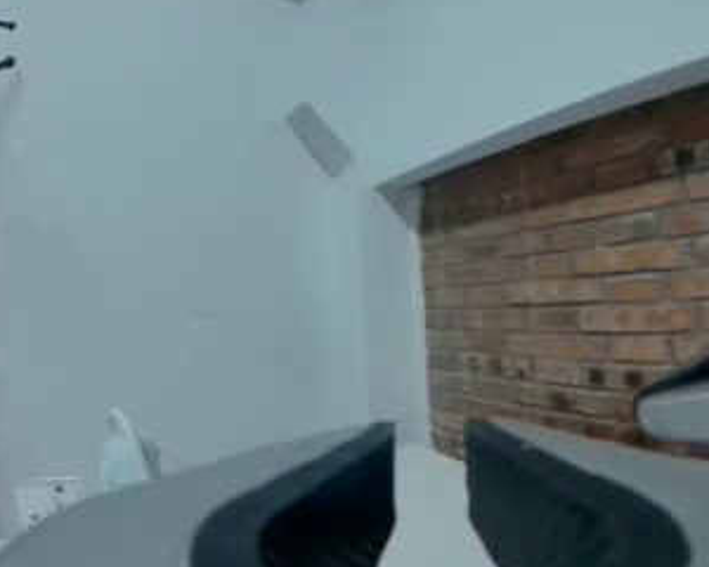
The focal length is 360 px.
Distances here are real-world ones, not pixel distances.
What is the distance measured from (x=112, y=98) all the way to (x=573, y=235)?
106.6cm

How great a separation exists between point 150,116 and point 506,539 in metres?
0.976

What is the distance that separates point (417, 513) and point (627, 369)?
17.74 inches

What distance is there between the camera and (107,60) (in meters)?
0.696

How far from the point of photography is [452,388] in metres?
0.905

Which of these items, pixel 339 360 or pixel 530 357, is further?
pixel 339 360

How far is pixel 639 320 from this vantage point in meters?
0.519

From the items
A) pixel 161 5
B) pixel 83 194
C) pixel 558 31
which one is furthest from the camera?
pixel 161 5

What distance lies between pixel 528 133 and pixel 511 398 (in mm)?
585

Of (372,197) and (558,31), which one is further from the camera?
(372,197)

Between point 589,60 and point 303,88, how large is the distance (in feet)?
2.358

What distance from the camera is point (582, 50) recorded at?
1.482ft

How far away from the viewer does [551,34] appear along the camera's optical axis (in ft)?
1.618

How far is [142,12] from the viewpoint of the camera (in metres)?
0.726

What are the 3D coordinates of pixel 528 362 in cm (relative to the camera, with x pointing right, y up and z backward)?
(37.4, -18.1, -71.8)

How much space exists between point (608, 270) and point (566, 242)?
4.20 inches

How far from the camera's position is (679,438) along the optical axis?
0.143 m

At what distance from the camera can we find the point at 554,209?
0.656m

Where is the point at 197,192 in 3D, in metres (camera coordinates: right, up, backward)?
(-0.381, 0.211, -0.825)

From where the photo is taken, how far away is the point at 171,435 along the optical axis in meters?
0.769

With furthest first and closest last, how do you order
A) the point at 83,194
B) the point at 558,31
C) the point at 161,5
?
the point at 161,5 > the point at 83,194 > the point at 558,31

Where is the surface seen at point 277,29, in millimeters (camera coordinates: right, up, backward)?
(-256, 754, -930)

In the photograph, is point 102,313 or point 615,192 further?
point 102,313
